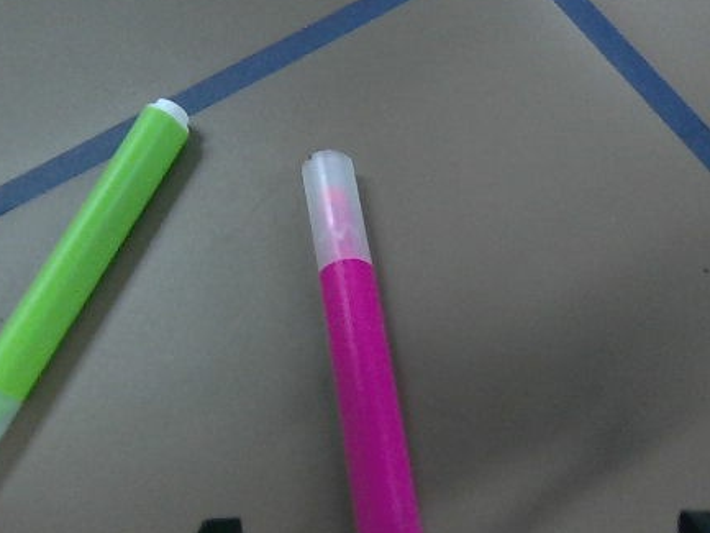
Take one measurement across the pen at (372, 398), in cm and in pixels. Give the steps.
Physical size ≈ 1.6 cm
Edge pixels: (338, 404), (398, 394)
Size in pixels = √((398 − 338)² + (404 − 394)²) = 61 px
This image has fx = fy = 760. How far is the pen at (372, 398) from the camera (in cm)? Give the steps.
Distance from the camera = focal length × physical size / size in pixels = 760 × 1.6 / 61 = 19.9 cm
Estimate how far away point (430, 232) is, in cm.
22.9
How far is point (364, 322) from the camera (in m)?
0.207
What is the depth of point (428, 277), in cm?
22.3
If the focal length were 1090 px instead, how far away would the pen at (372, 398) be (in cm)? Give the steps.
Distance from the camera = focal length × physical size / size in pixels = 1090 × 1.6 / 61 = 28.6 cm
